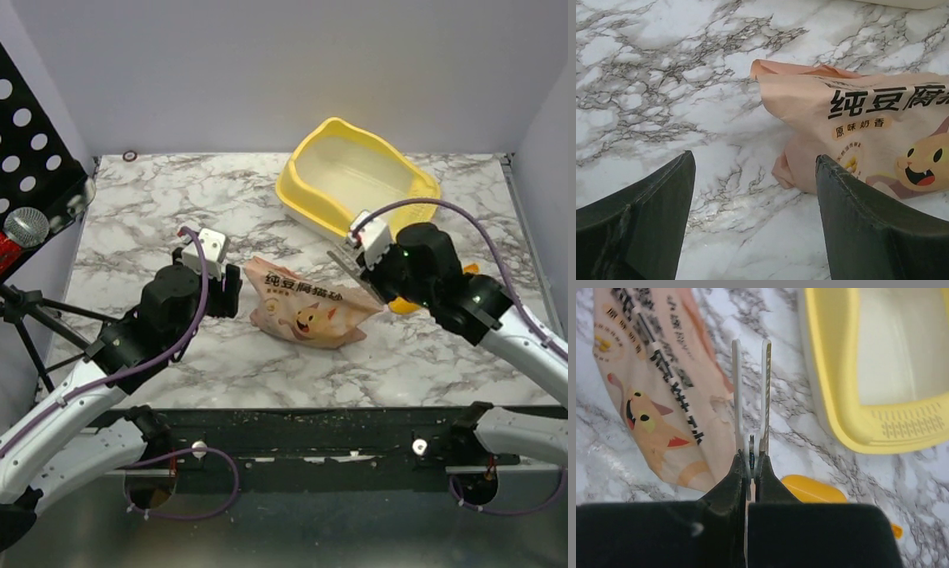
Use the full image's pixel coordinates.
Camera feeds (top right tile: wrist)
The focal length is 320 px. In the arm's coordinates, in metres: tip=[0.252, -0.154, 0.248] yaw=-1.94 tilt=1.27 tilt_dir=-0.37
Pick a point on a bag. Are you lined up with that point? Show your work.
Bag: at (887, 130)
Going straight down, the gripper lands at: (759, 215)
Gap right in the picture ≈ 0.105 m
Gap up in the picture ≈ 0.052 m
Picture right, in the arm's axes = (cos(yaw), sin(yaw)) = (cos(-1.94), sin(-1.94)) = (-0.361, -0.933)
Picture up, in the arm's axes = (-sin(yaw), cos(yaw)) = (0.933, -0.361)
Move = gap right × picture right + gap up × picture up = 0.105 × (-0.361, -0.933) + 0.052 × (0.933, -0.361) = (0.011, -0.117) m
Target = tip + move = (0.252, -0.154) + (0.011, -0.117) = (0.263, -0.271) m
Length of the move = √(0.011² + (-0.117)²) = 0.118 m
Lined up (within 0.02 m)? 0.118 ≥ 0.02, so no
